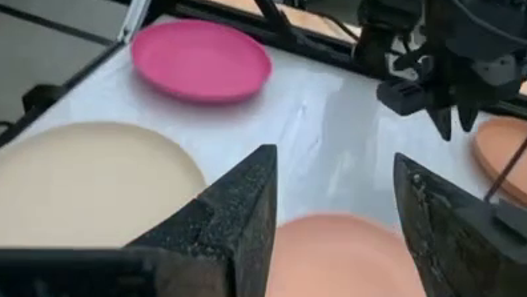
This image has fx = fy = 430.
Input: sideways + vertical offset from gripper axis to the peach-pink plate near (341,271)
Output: right: 3.7 cm / down: 23.6 cm
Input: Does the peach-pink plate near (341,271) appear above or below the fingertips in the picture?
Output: below
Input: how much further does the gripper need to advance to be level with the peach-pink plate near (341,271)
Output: 20.9 cm
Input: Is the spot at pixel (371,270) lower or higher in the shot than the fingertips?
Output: lower
